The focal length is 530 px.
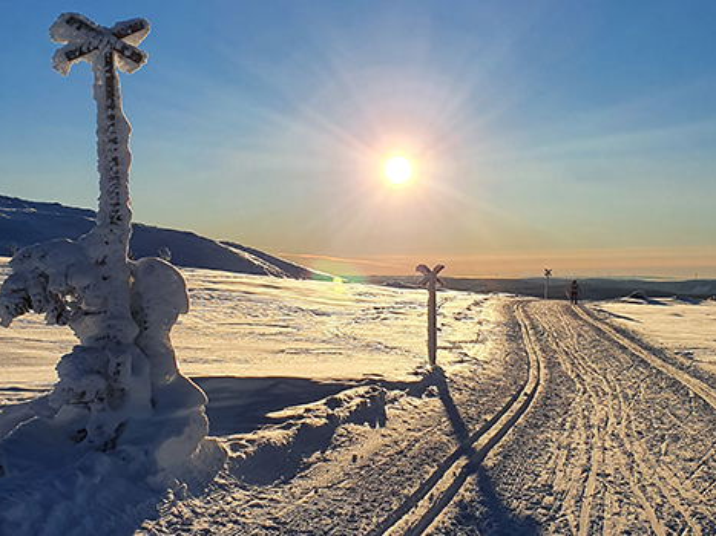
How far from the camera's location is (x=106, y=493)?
5700mm

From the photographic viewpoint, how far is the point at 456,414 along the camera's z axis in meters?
10.5

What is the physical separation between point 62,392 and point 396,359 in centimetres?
1190

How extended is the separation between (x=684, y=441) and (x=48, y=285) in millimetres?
9816

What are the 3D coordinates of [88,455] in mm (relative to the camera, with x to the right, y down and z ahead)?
(-3067, 2140, 6120)

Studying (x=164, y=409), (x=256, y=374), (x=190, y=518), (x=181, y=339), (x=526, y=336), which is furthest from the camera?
(x=526, y=336)

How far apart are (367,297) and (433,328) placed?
24.8m

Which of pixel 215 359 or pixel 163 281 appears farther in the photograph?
pixel 215 359

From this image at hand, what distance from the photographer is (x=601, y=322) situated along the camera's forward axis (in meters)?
29.5

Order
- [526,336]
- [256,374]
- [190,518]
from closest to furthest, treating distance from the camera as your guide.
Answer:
[190,518] < [256,374] < [526,336]

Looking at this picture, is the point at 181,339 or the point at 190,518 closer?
the point at 190,518

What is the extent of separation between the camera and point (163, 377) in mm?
7231

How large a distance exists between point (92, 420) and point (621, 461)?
7.25m

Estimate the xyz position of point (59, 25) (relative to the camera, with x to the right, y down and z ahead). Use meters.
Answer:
(-3.82, -3.11, 6.90)

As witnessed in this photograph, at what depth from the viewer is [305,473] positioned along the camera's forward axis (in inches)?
284

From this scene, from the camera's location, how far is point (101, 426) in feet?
21.1

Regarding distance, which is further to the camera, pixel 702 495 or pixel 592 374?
pixel 592 374

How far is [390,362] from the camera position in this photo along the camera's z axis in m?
16.4

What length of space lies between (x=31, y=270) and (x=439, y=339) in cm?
1797

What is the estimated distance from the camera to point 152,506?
5.83m

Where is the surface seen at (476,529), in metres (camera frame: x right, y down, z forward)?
(1.28, 2.84, 5.73)

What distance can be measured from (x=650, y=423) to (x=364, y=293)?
117ft

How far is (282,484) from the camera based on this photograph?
6845 mm
